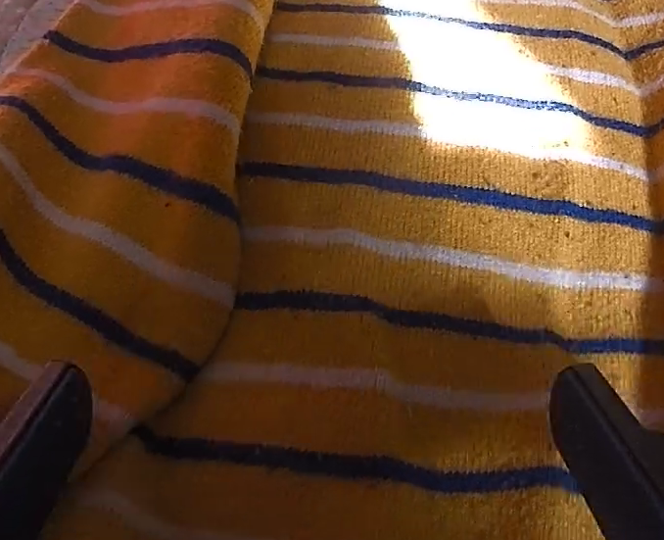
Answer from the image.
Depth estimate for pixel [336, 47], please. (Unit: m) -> 0.195 metres.
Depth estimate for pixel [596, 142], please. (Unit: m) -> 0.175 metres.
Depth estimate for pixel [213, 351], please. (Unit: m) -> 0.142 metres.
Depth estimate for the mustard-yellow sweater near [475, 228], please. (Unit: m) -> 0.159 metres.
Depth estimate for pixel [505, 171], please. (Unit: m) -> 0.168 metres.
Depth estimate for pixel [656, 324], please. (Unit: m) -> 0.143 metres.
